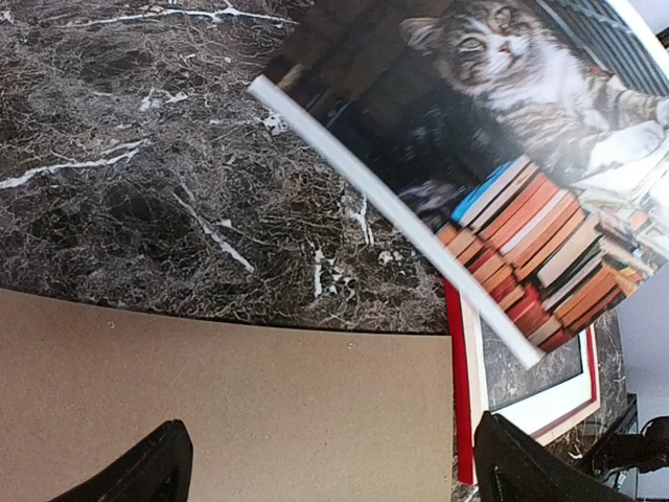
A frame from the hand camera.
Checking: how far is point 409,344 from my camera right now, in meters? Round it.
0.30 m
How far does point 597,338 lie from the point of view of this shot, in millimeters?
494 mm
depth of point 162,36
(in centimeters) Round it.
28 cm
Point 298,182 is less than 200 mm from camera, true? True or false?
false
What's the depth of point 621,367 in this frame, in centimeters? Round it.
53 cm
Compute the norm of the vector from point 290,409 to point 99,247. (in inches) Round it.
7 in
